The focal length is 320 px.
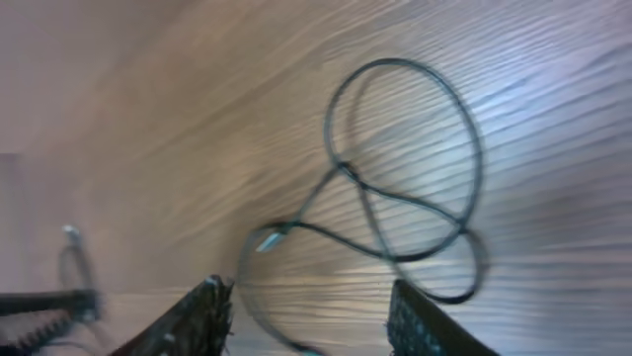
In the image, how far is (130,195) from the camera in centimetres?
52.4

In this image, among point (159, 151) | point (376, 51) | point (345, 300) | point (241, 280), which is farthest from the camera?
point (159, 151)

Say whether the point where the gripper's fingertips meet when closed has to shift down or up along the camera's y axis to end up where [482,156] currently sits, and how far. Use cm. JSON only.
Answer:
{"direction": "up", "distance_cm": 5.0}

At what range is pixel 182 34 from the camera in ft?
1.404

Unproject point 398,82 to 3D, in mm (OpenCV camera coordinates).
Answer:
(73, -80, 274)

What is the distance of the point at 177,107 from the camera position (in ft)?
1.453

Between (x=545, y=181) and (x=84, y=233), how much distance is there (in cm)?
74.6

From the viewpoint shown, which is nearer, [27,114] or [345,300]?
[345,300]

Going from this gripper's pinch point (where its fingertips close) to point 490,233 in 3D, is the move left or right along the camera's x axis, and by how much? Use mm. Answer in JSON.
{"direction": "right", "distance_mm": 135}

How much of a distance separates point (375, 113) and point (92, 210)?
584 mm

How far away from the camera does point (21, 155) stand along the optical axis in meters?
0.801

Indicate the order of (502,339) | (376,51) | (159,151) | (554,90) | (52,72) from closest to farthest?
1. (554,90)
2. (502,339)
3. (376,51)
4. (159,151)
5. (52,72)

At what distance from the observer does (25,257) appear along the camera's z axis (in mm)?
828

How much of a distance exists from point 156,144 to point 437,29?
0.406 meters

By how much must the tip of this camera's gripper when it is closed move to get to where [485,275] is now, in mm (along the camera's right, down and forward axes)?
(133, 42, 151)

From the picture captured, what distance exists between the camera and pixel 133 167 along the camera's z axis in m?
0.513

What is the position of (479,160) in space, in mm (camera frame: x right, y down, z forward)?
(127, -12, 244)

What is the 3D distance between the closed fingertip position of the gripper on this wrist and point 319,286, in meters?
0.249

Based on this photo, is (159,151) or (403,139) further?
(159,151)

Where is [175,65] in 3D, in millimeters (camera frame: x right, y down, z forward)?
(-191, -153, 440)

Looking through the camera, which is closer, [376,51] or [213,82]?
[376,51]

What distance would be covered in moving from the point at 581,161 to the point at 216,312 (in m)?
0.244

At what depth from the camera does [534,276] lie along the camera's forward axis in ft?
0.751

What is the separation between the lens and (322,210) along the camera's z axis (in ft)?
1.063

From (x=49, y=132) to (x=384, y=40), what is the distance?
0.762m

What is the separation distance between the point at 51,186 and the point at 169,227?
44.1 cm

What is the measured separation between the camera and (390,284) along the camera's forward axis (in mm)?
289
